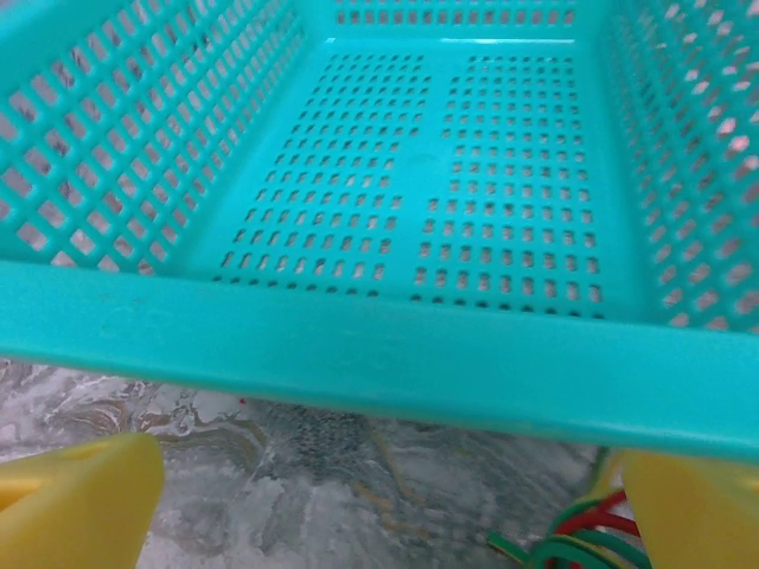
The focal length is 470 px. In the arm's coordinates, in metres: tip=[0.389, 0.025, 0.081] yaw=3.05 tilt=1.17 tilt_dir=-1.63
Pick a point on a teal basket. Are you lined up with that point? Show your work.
Teal basket: at (459, 212)
Going straight down, the gripper lands at: (405, 538)
Error right in the image ≈ 0.028 m
Error up in the image ≈ 0.139 m
Image right, in the arm's axes = (cos(yaw), sin(yaw)) = (cos(3.05), sin(3.05)) = (-0.996, 0.091)
Image up, in the arm's axes = (-sin(yaw), cos(yaw)) = (-0.091, -0.996)
Move = error right * image right + error up * image up = 0.028 * (-0.996, 0.091) + 0.139 * (-0.091, -0.996) = (-0.041, -0.136) m
New position = tip + move = (0.389, 0.025) + (-0.041, -0.136) = (0.348, -0.111) m
Distance to move = sqrt((-0.041)^2 + (-0.136)^2) = 0.142 m
Lined up (within 0.02 m)? 0.142 >= 0.02, so no
